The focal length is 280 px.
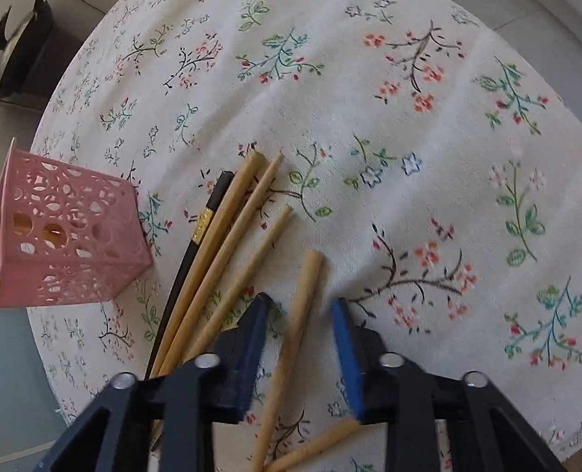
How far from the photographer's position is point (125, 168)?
18.6 centimetres

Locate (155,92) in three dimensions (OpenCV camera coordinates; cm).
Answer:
(-10.5, -11.0, 17.9)

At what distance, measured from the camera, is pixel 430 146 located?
0.108 m

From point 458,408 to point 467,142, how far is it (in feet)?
0.342

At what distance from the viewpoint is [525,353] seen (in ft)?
0.281

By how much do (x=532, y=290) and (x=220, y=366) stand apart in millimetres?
127

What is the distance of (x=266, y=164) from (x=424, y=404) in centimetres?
12.1

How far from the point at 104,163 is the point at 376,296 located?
9.12 inches

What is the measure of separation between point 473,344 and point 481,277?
0.030 metres

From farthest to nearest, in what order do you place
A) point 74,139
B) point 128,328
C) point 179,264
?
point 74,139 → point 128,328 → point 179,264

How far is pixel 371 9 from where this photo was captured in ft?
0.390

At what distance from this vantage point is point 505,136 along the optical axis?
93 mm

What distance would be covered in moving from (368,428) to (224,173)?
14.8 cm

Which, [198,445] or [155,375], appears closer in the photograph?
[198,445]

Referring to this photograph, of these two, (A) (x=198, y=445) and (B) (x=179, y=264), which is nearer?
(A) (x=198, y=445)

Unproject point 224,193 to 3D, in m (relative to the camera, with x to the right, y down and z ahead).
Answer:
(-0.034, -0.022, 0.142)

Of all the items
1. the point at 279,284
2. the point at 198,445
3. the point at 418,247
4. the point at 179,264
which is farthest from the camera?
the point at 179,264

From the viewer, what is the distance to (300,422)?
12.4 centimetres

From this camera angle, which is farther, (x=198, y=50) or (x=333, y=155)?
(x=198, y=50)

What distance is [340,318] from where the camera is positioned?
10.7cm

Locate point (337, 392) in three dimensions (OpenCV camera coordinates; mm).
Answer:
(22, 75, 119)

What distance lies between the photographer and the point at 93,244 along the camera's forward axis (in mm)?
130

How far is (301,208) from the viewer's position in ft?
0.426
